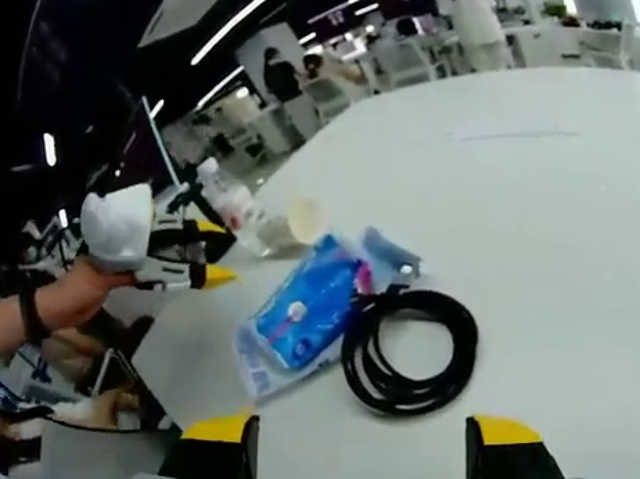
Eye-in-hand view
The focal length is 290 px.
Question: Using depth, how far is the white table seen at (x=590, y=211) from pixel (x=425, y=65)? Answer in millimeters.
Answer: 2709 millimeters.

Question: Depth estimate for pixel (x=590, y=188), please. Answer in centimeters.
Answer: 23 centimeters.

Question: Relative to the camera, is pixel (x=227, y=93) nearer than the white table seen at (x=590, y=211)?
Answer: No.

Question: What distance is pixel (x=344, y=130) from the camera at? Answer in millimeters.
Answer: 842 millimeters.

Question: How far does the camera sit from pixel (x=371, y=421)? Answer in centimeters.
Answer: 19 centimeters.

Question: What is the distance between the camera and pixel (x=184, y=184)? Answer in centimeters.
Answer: 61 centimeters.

